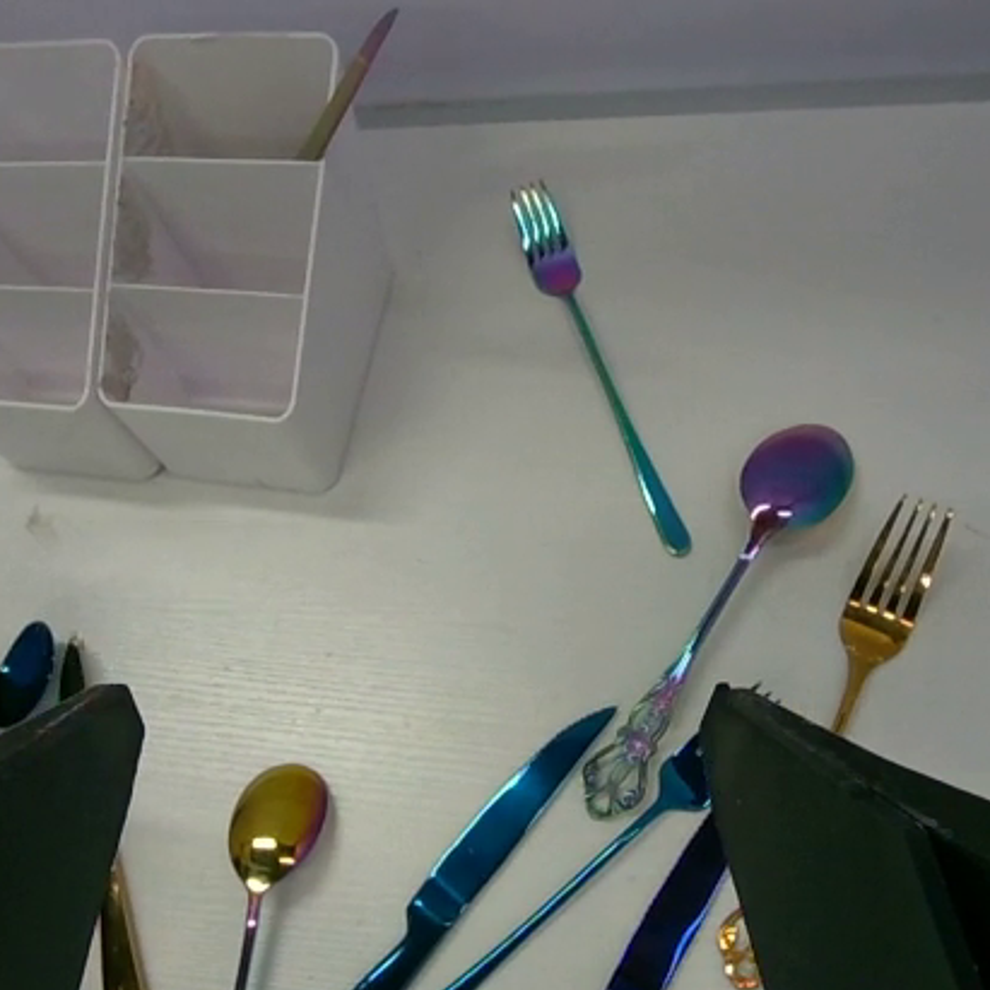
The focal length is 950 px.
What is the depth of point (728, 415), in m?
0.434
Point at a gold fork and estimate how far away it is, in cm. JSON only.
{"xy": [894, 579], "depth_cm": 39.0}
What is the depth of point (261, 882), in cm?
38.2
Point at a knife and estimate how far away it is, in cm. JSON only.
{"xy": [504, 820], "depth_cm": 38.5}
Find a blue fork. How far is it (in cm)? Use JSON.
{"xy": [543, 230], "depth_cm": 48.6}
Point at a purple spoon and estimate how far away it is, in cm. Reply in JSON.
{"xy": [798, 470], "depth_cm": 40.0}
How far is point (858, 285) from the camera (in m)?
0.447
